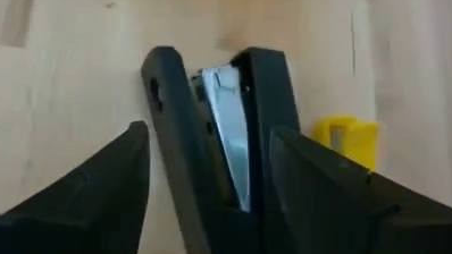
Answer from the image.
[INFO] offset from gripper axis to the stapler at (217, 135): right by 0.2 in, down by 0.8 in
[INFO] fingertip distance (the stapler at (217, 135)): 1.8 in
